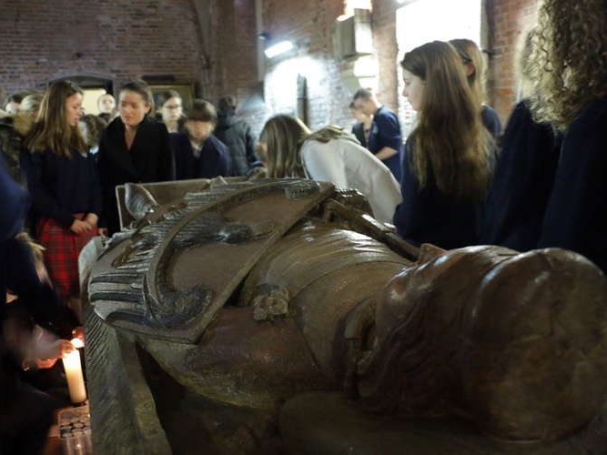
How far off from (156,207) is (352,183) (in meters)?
1.09

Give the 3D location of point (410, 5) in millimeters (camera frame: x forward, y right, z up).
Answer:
(6980, 1180, 2435)

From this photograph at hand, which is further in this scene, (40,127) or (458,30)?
(458,30)

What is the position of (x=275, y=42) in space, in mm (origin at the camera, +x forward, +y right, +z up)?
(10737, -478, 3138)

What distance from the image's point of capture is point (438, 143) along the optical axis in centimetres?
233

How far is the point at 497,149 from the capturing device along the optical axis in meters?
2.62

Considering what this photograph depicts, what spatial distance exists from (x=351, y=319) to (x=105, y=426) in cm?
76

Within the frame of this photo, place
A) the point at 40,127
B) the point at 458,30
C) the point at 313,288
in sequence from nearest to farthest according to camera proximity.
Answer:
the point at 313,288, the point at 40,127, the point at 458,30

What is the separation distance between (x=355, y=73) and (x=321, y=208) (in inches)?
240

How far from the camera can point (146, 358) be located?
191 centimetres

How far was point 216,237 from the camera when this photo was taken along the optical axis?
203 centimetres

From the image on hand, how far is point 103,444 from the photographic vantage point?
1618 millimetres

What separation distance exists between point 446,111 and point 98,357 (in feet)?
5.04

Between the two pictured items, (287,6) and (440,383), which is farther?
(287,6)

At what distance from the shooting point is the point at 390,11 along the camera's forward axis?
24.6 feet

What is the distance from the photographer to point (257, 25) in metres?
12.0

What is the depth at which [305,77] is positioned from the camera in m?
9.70

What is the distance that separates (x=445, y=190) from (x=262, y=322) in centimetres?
109

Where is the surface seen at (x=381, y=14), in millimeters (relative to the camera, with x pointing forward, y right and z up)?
(7688, 947, 2584)

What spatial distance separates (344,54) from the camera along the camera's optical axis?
8.08m

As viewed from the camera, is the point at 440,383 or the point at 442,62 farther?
the point at 442,62

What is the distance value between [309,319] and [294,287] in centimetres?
13

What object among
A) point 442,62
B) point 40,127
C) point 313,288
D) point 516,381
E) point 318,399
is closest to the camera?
point 516,381
